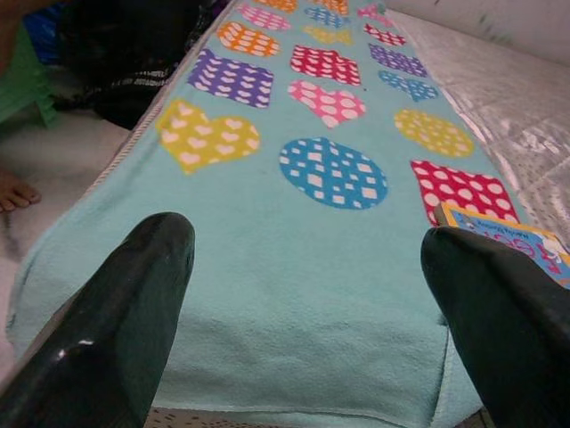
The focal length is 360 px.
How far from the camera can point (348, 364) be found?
259 millimetres

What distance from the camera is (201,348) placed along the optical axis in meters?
0.248

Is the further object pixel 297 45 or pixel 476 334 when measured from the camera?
pixel 297 45

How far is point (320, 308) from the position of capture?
27.2 centimetres

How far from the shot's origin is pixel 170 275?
0.080 metres

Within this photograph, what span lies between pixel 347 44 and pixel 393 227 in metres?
0.587

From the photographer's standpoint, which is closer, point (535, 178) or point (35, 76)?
point (535, 178)

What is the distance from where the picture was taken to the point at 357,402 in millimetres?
262

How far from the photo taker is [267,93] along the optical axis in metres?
0.527

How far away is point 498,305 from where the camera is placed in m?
0.068

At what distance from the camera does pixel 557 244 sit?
16.93 inches

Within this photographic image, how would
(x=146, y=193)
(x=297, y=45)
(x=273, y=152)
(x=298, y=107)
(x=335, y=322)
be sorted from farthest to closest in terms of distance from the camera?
(x=297, y=45), (x=298, y=107), (x=273, y=152), (x=146, y=193), (x=335, y=322)

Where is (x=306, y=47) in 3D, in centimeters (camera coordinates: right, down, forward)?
(3.5, -32.8, 72.1)

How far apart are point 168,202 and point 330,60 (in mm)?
519

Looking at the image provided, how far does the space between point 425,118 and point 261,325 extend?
0.501 metres

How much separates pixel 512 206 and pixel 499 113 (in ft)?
1.234

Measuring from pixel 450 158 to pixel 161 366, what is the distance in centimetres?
53.3

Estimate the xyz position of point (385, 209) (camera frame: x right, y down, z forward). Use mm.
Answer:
(104, -4, 394)

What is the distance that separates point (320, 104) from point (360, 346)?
1.271ft

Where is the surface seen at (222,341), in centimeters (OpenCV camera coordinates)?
(-4.6, 8.9, 25.0)

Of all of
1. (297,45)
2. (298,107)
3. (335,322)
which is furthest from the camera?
(297,45)

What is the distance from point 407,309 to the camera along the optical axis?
0.946 ft

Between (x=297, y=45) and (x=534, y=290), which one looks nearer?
(x=534, y=290)
